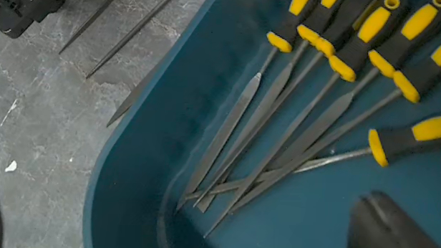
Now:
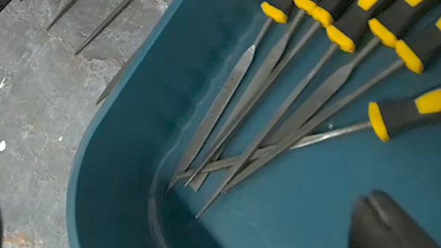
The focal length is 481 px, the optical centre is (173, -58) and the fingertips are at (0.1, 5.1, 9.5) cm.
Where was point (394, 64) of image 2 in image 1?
[392, 93]
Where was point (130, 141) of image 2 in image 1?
[141, 163]
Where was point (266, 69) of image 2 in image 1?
[272, 95]
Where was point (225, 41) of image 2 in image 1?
[232, 69]
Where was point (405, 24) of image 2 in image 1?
[402, 55]
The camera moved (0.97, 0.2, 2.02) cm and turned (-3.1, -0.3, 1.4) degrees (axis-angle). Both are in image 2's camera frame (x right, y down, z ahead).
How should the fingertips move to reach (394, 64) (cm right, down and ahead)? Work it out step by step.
In image 1: (392, 93)
Lens distortion: small
Corrected for the turn = (392, 93) rotated by (3.1, 0.3, -1.4) degrees = (395, 60)
Disparity in y = 60 - 64 = -4 px, too small to triangulate
Depth by eye ≈ 25.2 cm
Right of the camera ≈ 11.6 cm
Down from the camera ≈ 6.0 cm
Offset = (right, down, depth) - fingertips = (11.6, 6.0, 25.2) - (0.1, 5.1, 9.5) = (11.5, 0.9, 15.7) cm
Between the fingers? no
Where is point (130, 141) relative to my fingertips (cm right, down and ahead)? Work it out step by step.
In image 1: (141, 163)
Lens distortion: small
Corrected for the turn = (141, 163) rotated by (3.1, 0.3, -1.4) degrees = (149, 133)
Disparity in x = 149 - 130 = 19 px
Pixels from centre = 149 - 173 = -24 px
Depth = (focal length · move right - pixels from centre · move ahead) / disparity = (481 · 0.97 - (-24) · 2.02) / 19 = (466.57 - (-48.48)) / 19 = 515.05 / 19 = 27.1 cm
Right of the camera ≈ -2.4 cm
Down from the camera ≈ 10.5 cm
Offset = (right, down, depth) - fingertips = (-2.4, 10.5, 27.1) - (0.1, 5.1, 9.5) = (-2.5, 5.4, 17.6) cm
Between the fingers? no
